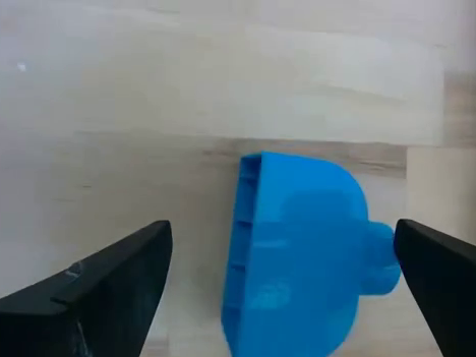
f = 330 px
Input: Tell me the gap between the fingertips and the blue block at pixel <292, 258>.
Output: approx 1.1 cm
